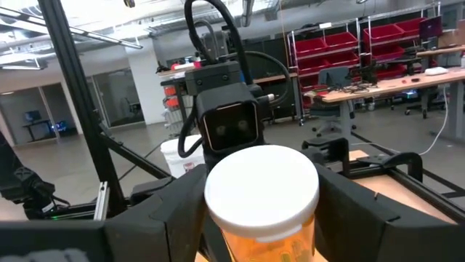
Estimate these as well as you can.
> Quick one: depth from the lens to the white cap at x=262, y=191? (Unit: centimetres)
8.7
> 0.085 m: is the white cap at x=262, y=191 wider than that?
no
